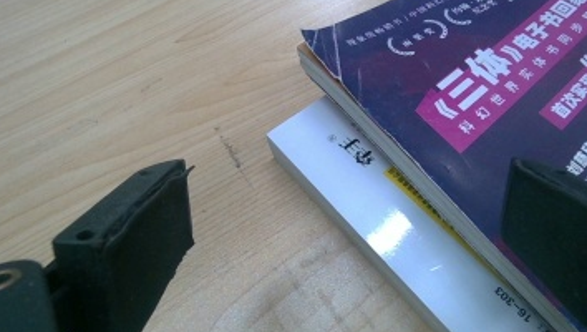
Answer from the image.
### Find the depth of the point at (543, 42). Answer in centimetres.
Around 14.6 cm.

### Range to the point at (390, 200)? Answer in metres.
It's 0.135 m away.

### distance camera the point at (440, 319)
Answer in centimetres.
It's 11.3 cm away.

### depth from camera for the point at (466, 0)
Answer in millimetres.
It's about 165 mm away.

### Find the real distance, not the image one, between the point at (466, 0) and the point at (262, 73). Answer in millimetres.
Looks like 111 mm.

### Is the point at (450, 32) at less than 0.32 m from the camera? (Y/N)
Y

